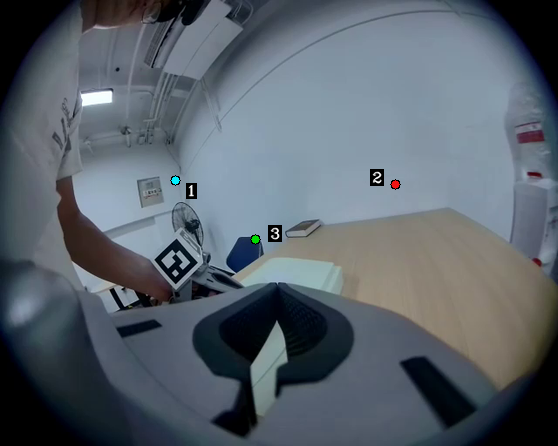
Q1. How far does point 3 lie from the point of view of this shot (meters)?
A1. 0.87 m

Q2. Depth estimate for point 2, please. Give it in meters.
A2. 0.59 m

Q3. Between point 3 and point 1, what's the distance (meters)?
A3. 2.64 m

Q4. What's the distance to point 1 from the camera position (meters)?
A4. 2.27 m

